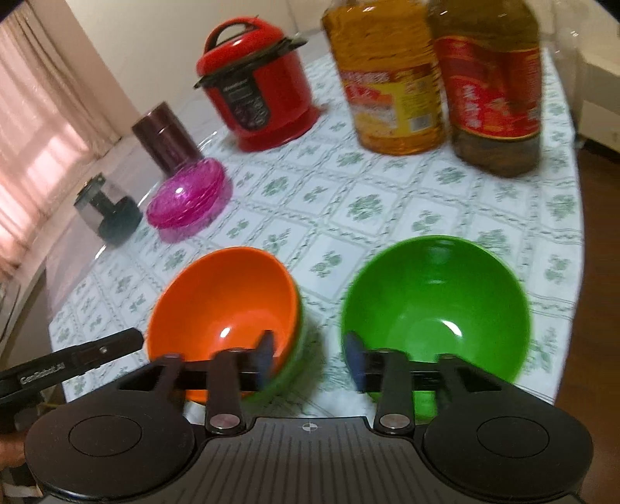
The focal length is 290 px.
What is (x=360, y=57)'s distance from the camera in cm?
32.3

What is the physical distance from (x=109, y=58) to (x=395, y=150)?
135.0 cm

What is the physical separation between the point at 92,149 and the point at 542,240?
2.22m

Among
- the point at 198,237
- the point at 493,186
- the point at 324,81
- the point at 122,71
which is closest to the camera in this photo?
the point at 493,186

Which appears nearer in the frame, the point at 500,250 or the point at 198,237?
the point at 500,250

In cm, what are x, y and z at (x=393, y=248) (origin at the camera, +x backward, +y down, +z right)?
(-23.8, -1.7, 7.1)

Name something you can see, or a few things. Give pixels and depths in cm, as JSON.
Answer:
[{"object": "single green bowl", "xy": [436, 306], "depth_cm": 25.1}]

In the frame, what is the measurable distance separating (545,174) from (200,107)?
1190mm

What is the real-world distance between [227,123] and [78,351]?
0.55m

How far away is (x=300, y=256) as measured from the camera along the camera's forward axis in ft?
1.22

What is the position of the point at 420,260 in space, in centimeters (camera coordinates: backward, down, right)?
(-24.3, -0.7, 9.8)

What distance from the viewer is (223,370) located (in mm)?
82

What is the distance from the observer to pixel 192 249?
0.47m

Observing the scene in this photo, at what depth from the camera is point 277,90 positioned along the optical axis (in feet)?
1.58

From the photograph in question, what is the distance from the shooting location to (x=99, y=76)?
0.94m

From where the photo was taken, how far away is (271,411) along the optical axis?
26.7cm

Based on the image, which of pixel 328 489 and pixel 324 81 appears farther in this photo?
pixel 324 81

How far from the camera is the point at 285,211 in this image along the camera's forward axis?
43.6 cm
